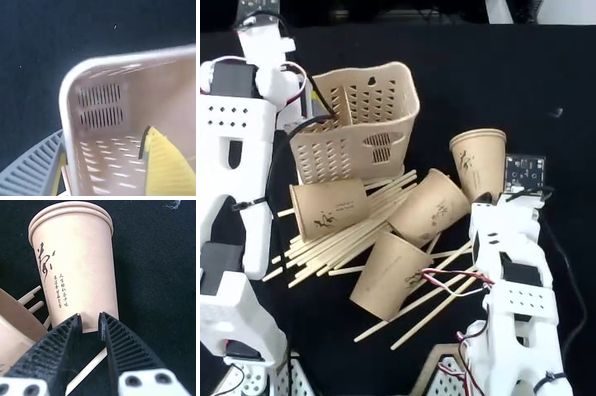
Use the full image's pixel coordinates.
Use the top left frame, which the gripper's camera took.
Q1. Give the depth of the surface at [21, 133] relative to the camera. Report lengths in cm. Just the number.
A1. 25.3

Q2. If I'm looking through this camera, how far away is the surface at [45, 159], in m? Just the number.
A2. 0.104

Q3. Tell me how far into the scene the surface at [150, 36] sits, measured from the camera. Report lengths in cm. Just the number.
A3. 26.1

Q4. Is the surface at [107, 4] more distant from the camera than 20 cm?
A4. yes

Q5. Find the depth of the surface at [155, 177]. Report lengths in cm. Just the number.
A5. 9.3

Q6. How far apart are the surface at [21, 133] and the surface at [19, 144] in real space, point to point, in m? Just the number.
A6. 0.013

